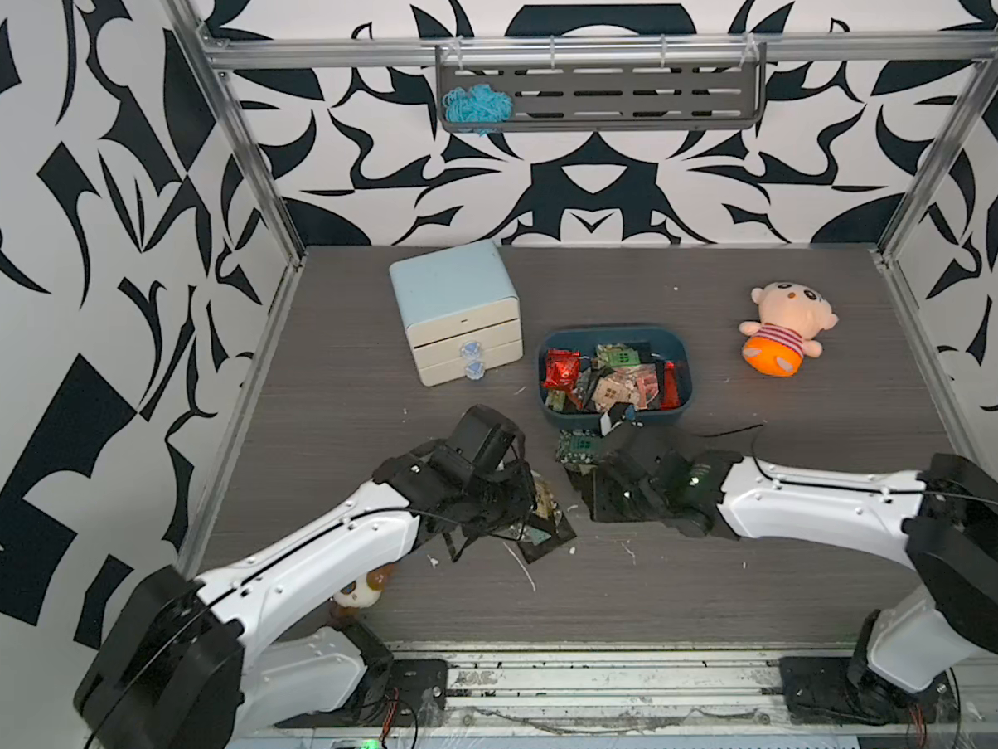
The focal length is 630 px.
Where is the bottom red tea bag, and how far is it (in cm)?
(670, 401), 99.7 cm
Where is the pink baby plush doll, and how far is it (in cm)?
(792, 316), 102.5 cm
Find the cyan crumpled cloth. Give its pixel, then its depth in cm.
(477, 108), 92.1 cm
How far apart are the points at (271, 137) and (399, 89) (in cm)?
24.8
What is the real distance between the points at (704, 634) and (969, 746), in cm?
30.9
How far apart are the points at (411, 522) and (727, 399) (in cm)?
62.0
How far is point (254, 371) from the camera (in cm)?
111.2
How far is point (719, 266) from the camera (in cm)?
123.4
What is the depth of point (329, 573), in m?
0.496
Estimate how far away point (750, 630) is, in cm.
80.5
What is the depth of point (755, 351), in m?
1.006
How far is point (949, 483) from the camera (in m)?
0.472
